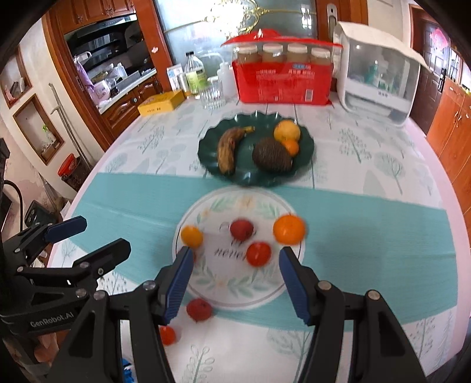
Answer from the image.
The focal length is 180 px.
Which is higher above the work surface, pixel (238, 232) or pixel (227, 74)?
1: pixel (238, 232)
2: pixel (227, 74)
2: pixel (227, 74)
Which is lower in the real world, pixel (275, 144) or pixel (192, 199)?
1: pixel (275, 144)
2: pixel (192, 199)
2: pixel (192, 199)
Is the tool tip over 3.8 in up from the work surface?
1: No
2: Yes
2: Yes
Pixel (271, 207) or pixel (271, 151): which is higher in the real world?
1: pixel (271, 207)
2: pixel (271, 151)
2: pixel (271, 151)
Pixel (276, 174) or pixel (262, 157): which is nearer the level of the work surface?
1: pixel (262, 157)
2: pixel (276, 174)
2: pixel (276, 174)
